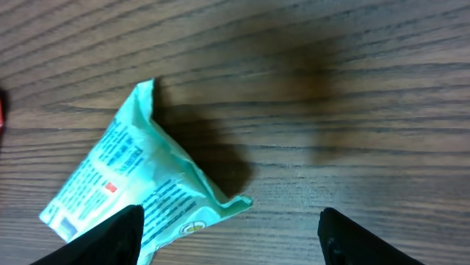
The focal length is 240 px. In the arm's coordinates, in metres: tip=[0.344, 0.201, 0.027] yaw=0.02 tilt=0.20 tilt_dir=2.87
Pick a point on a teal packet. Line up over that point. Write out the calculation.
Teal packet: at (137, 169)
Going straight down, the gripper lands at: (245, 176)
Gap right in the picture ≈ -0.050 m
Gap up in the picture ≈ 0.009 m
Picture right, in the arm's axes = (cos(yaw), sin(yaw)) = (cos(0.02), sin(0.02)) = (1.000, 0.020)
Picture up, in the arm's axes = (-sin(yaw), cos(yaw)) = (-0.020, 1.000)
Move = gap right * picture right + gap up * picture up = -0.050 * (1.000, 0.020) + 0.009 * (-0.020, 1.000) = (-0.050, 0.008) m
Goal = tip + move = (0.344, 0.201) + (-0.050, 0.008) = (0.294, 0.209) m
Length of the move = sqrt((-0.050)^2 + 0.008^2) = 0.051 m
Already lined up (within 0.02 m)? 0.051 >= 0.02, so no
